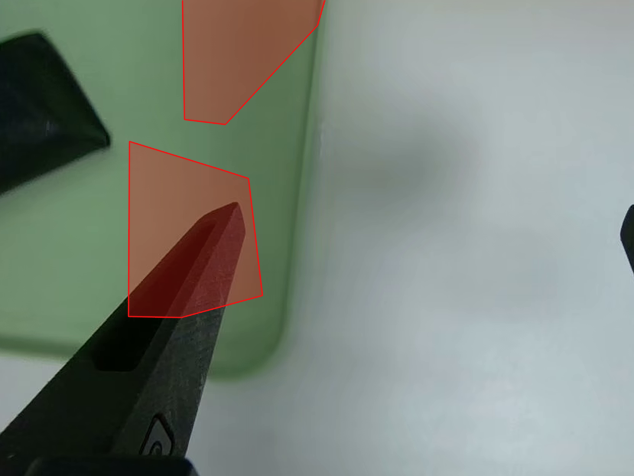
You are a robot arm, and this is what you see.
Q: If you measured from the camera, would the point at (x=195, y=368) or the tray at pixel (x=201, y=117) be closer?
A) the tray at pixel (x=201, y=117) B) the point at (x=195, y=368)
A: B
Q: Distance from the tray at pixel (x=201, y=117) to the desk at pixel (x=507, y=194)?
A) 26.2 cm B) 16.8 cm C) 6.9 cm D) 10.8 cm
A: B
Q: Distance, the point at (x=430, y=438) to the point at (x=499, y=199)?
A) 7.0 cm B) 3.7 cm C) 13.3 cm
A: C
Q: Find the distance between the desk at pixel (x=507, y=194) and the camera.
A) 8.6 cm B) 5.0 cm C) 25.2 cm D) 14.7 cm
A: C
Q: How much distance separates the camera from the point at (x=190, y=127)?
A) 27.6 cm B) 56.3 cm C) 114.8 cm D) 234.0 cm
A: A
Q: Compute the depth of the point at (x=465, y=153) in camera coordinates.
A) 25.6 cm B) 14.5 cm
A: A
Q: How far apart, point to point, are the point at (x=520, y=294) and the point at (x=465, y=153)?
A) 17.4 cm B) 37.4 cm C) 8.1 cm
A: C
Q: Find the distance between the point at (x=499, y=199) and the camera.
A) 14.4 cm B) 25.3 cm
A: B
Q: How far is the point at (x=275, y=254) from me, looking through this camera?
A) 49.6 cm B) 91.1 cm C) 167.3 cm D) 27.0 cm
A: D
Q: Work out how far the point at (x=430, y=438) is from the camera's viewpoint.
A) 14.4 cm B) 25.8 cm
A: B
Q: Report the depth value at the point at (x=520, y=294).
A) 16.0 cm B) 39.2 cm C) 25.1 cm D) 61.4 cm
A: C
